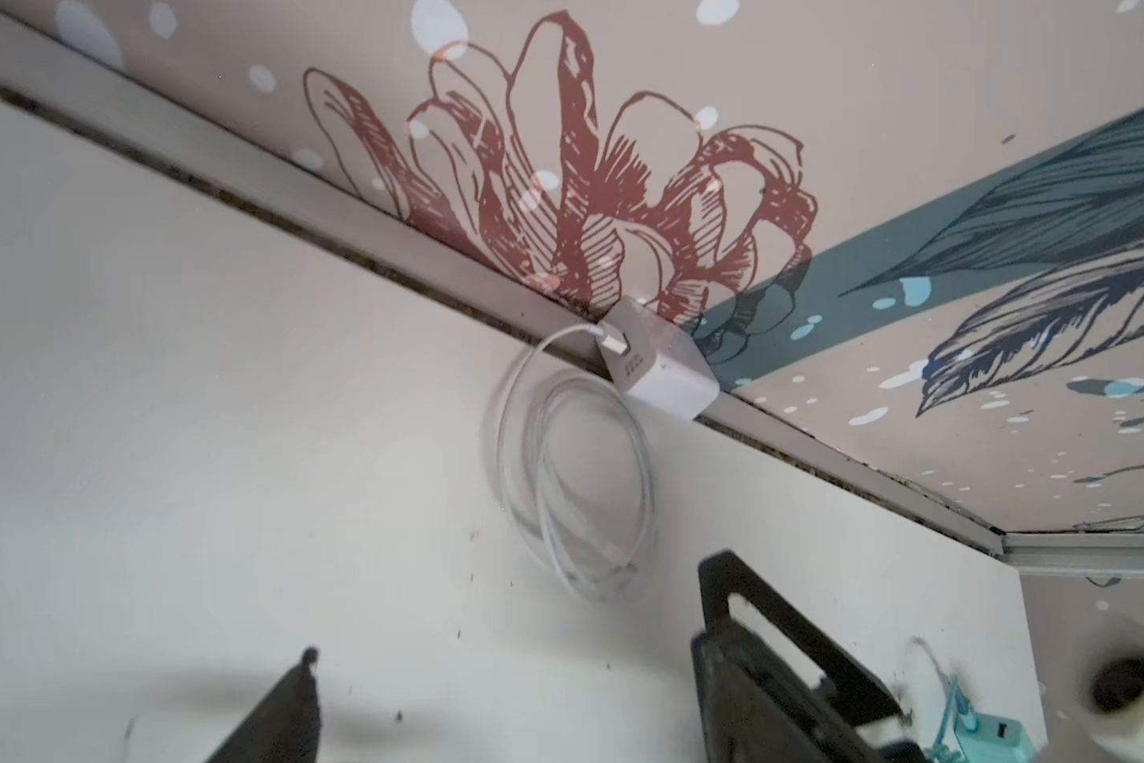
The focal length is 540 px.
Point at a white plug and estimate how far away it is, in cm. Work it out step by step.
Position in the image: (657, 366)
Opposite edges: (602, 331), (713, 399)
Size in pixels = √((713 - 602)² + (399 - 331)²) = 130 px
Physical size ≈ 6.8 cm
Depth = focal length · physical size / size in pixels = 540 · 6.8 / 130 = 28.2 cm
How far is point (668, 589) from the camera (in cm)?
26.9
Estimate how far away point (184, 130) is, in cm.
19.4
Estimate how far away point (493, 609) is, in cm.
20.9
